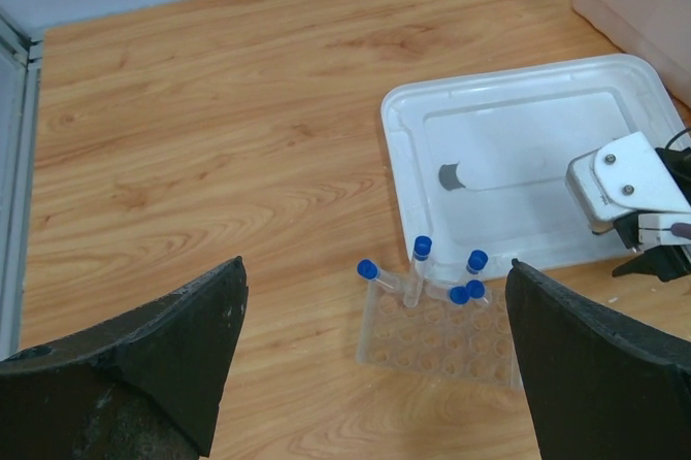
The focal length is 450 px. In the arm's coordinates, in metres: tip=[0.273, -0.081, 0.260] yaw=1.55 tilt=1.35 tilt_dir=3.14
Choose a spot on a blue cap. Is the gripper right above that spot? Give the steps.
Blue cap: pixel (368, 271)
Where the gripper would land: (393, 370)
Offset right in the picture ~ -0.015 m
Offset up in the picture ~ 0.057 m
Picture right, in the arm's axes = (cos(yaw), sin(yaw)) = (cos(1.55), sin(1.55)) = (0.021, 1.000)
Picture up, in the arm's axes = (-sin(yaw), cos(yaw)) = (-1.000, 0.021)
Move = offset right * picture right + offset up * picture up = -0.015 * (0.021, 1.000) + 0.057 * (-1.000, 0.021) = (-0.057, -0.014) m
New position = tip + move = (0.273, -0.081) + (-0.057, -0.014) = (0.216, -0.095) m
Length of the move = sqrt((-0.057)**2 + (-0.014)**2) = 0.059 m
Lined up (within 0.02 m)? 0.059 >= 0.02, so no
